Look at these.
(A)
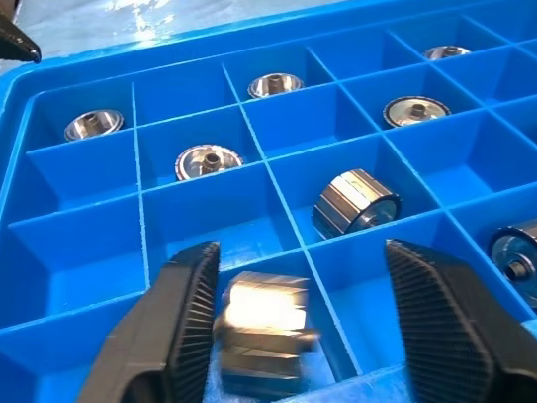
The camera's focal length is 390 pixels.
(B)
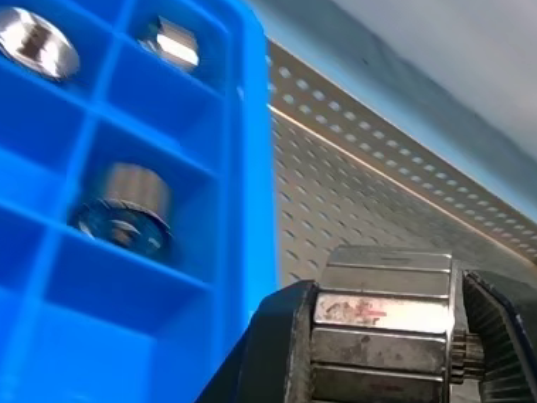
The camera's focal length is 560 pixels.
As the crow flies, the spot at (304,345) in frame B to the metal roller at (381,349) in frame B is 12 millimeters.
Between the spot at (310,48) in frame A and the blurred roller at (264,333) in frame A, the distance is 181 millimeters.
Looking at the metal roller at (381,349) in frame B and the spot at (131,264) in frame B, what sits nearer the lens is the metal roller at (381,349) in frame B.
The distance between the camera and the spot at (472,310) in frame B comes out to 89 millimeters.
